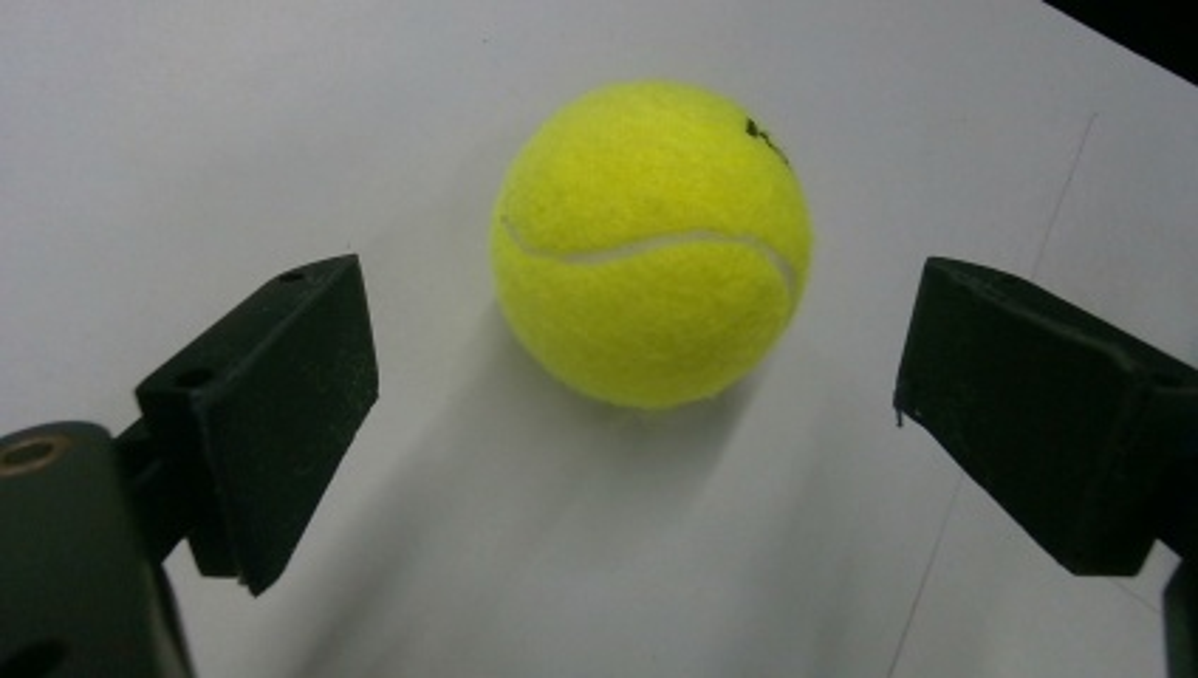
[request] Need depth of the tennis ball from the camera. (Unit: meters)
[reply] Looks like 0.101m.
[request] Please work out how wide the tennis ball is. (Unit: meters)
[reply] roughly 0.061m
